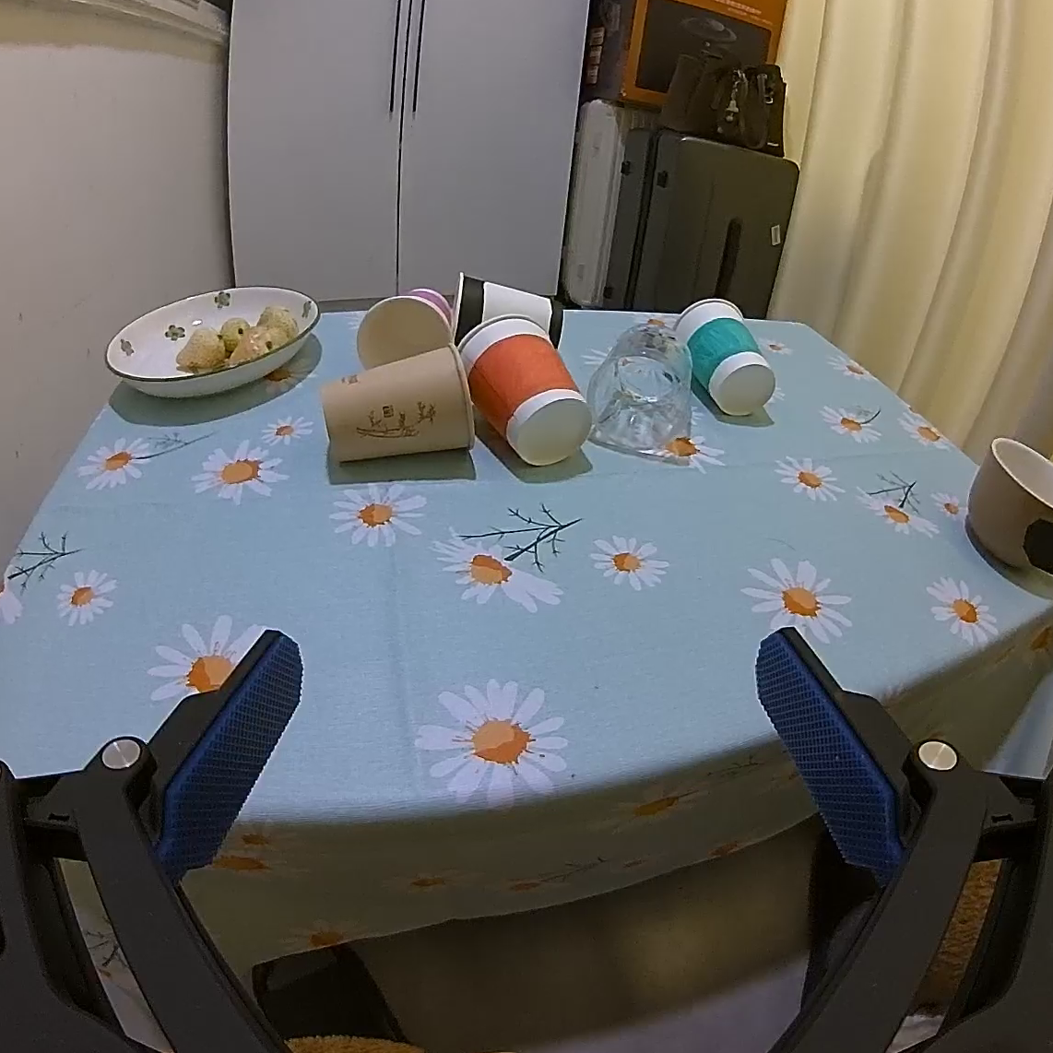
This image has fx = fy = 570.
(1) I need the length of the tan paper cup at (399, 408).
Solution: 3.5 inches.
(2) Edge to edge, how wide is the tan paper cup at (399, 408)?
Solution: 2.3 inches.
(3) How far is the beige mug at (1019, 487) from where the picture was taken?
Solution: 11.8 inches.
